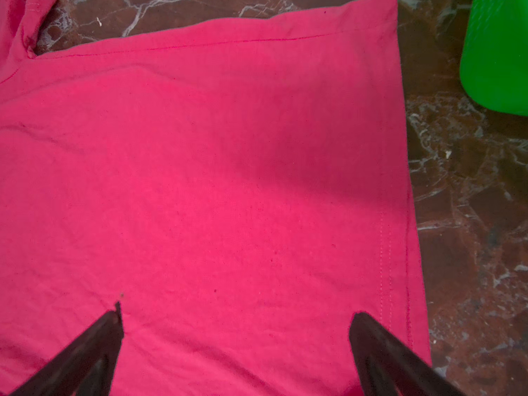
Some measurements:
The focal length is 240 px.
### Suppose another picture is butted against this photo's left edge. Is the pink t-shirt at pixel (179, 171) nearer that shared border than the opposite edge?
yes

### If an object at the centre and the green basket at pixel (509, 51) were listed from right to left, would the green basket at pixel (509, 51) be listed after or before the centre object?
before

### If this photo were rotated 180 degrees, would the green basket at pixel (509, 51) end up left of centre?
yes

